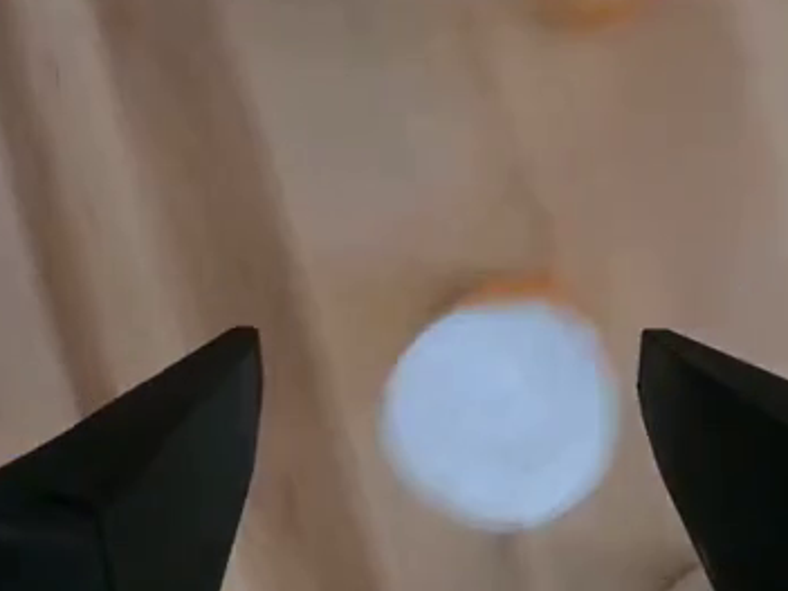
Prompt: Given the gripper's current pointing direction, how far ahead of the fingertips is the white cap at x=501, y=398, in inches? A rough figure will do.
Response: 1 inch

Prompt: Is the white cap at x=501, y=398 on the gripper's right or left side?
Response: right

